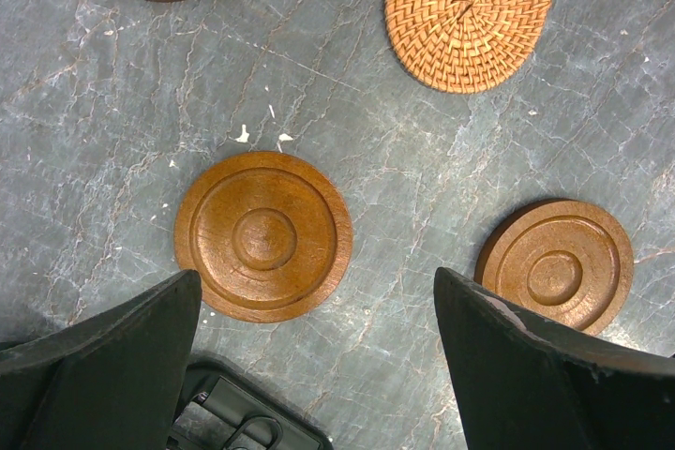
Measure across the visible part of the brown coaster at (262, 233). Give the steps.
Physical size ≈ 10.8 cm
Opposite edges: (214, 167), (315, 306)
Size in pixels = √((315 − 214)² + (306 − 167)²) = 172 px
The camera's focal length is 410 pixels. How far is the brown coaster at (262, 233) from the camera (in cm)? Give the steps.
Depth = focal length × physical size / size in pixels = 410 × 10.8 / 172 = 25.7 cm
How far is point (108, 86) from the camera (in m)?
0.23
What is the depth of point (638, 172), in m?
0.28
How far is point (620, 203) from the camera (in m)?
0.28
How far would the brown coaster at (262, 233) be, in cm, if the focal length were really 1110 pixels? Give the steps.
Depth = focal length × physical size / size in pixels = 1110 × 10.8 / 172 = 69.7 cm
